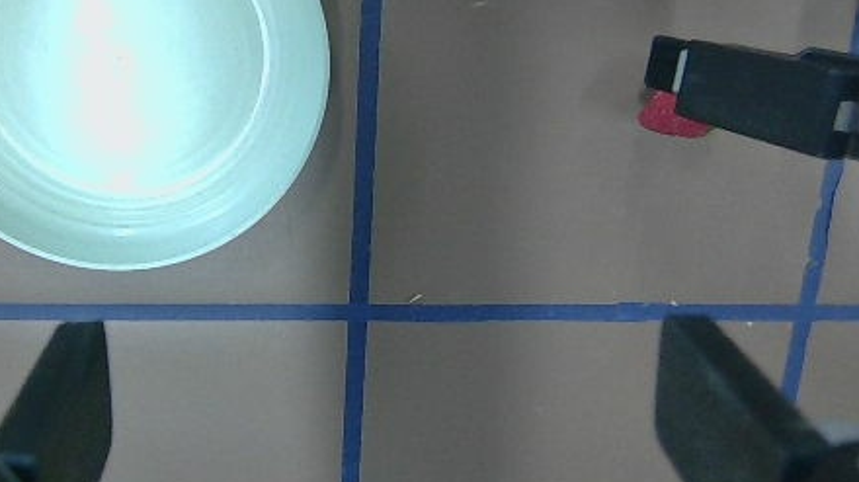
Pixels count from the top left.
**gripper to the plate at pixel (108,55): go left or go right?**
left

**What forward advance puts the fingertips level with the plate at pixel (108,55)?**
26.9 centimetres

